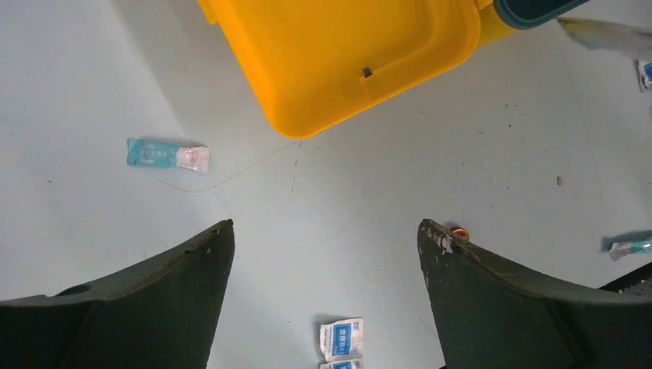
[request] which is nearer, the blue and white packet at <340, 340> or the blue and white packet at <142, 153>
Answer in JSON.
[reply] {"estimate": "blue and white packet at <142, 153>"}
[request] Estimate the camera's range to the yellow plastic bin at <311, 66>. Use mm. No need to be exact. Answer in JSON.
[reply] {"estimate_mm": 249}
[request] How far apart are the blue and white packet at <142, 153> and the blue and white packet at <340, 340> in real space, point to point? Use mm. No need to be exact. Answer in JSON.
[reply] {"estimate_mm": 277}
